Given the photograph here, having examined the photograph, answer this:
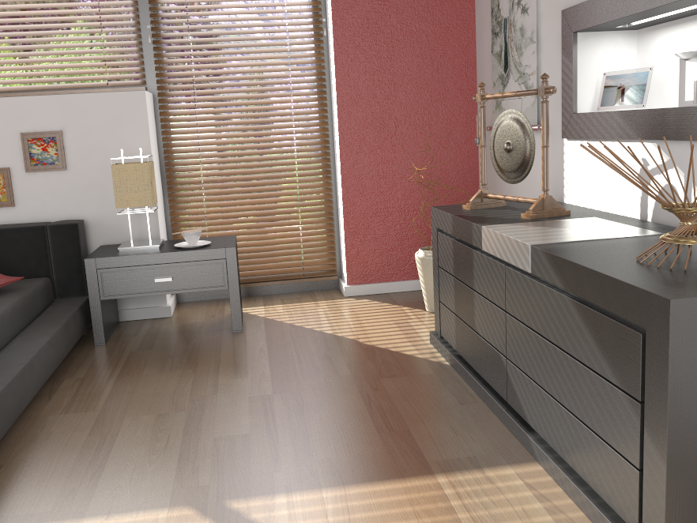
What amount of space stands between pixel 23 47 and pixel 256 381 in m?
2.33

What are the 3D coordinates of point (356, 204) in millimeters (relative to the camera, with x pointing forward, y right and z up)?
(3944, 47, 323)

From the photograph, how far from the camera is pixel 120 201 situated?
11.0 ft

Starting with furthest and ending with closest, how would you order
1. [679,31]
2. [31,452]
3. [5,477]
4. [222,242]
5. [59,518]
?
[222,242], [679,31], [31,452], [5,477], [59,518]

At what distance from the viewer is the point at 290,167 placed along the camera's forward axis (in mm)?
4036

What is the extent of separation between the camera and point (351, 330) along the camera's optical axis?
3351 millimetres

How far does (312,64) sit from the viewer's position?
4002 millimetres

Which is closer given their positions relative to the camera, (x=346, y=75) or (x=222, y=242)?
(x=222, y=242)

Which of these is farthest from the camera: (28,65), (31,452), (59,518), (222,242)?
(28,65)

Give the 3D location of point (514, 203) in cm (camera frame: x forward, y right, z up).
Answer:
(291, 69, 24)

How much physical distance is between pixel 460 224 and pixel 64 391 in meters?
1.67

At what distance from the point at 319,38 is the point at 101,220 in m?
1.57

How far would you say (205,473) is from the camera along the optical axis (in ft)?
6.64

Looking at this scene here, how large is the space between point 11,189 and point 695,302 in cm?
328

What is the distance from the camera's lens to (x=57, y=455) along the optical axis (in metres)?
2.19

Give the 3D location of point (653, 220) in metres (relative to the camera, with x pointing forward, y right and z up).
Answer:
(2.33, 1.01, 0.14)

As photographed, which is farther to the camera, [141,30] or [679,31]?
[141,30]

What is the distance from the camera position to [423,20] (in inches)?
150

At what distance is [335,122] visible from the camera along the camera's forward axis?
394cm

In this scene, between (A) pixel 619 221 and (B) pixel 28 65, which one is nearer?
(A) pixel 619 221

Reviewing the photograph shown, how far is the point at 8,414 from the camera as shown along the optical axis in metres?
2.26

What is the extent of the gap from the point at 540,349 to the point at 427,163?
7.11 ft

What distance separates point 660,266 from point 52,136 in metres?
3.01
